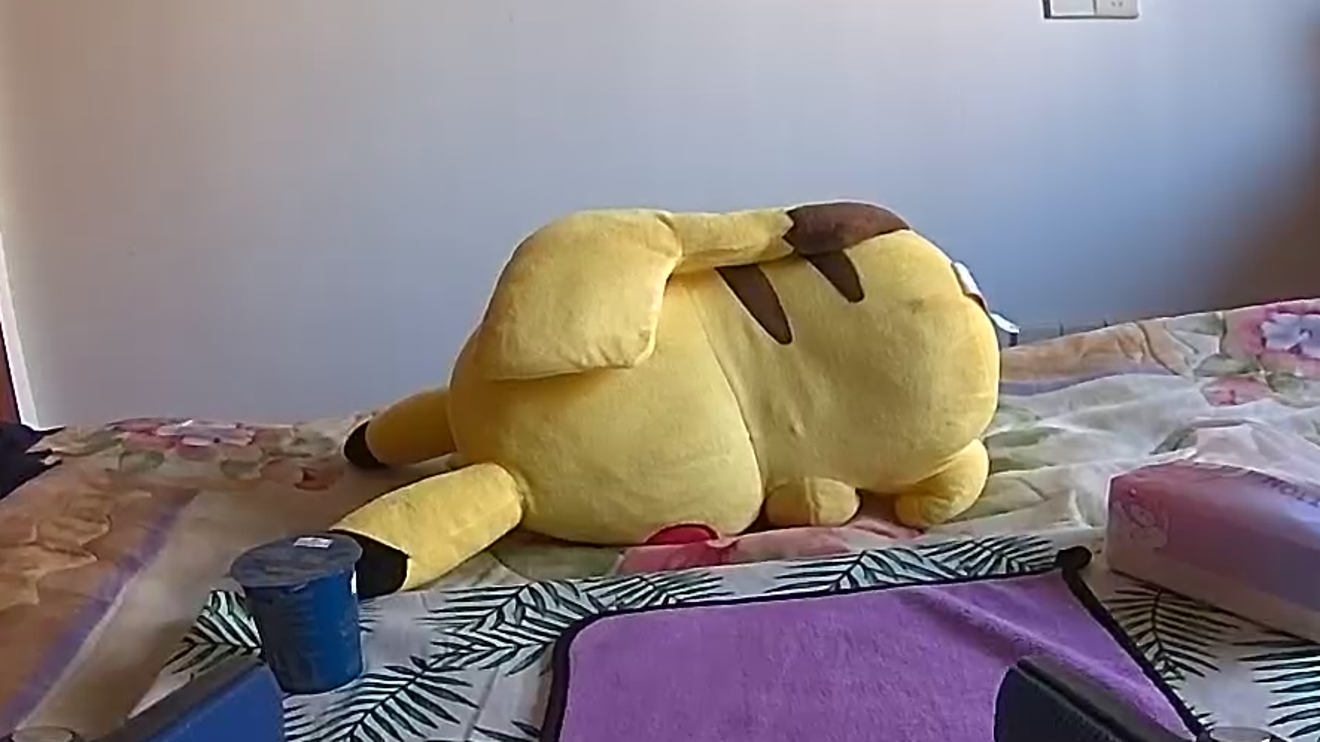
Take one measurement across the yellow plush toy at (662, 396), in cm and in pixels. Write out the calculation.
Physical span ~ 21.5 cm
Edges: (641, 210), (678, 524)
Apparent span = sqrt((678 - 641)**2 + (524 - 210)**2) = 316 px
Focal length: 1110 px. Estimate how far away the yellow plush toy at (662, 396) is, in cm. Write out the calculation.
Depth = focal length * physical span / apparent span = 1110 * 21.5 / 316 = 75.5 cm
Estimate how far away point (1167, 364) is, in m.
0.984
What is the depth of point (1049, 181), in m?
1.724
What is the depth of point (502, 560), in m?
0.714
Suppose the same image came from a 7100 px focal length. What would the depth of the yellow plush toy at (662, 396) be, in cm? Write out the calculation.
Depth = focal length * physical span / apparent span = 7100 * 21.5 / 316 = 483.1 cm
